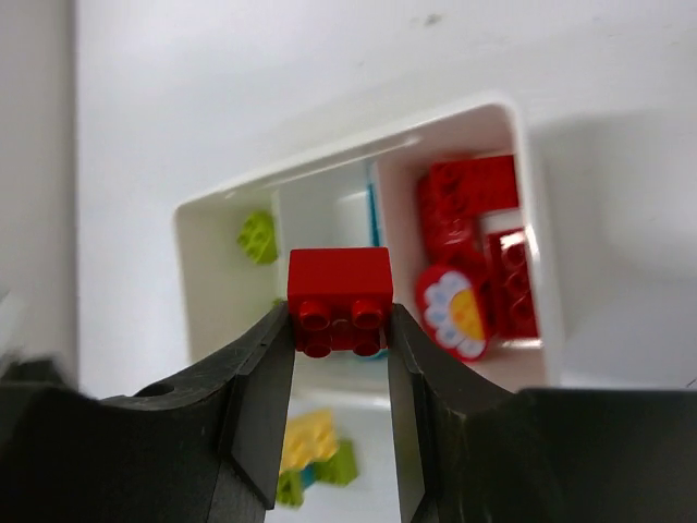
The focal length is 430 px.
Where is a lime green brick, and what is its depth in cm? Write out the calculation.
Pixel: (257, 236)
Edge pixels: (253, 212), (259, 264)
Span in pixels = √((259 - 253)² + (264 - 212)²) = 52 px
Real span ≈ 4.2 cm
Distance = focal length · real span / span in pixels = 430 · 4.2 / 52 = 34.7 cm
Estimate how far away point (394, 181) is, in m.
0.257
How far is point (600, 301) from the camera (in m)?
0.242
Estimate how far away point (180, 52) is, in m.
0.462
